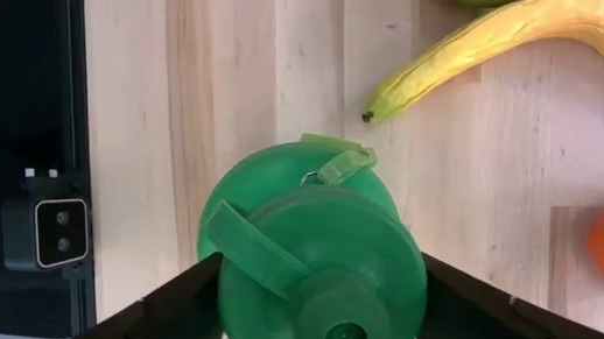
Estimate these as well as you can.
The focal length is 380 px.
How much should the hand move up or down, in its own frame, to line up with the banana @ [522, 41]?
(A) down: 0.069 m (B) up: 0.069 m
(B) up: 0.069 m
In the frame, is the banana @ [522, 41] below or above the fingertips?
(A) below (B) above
(B) above
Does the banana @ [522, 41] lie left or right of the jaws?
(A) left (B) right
(B) right
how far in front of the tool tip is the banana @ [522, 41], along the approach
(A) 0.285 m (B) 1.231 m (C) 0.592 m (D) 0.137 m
(D) 0.137 m
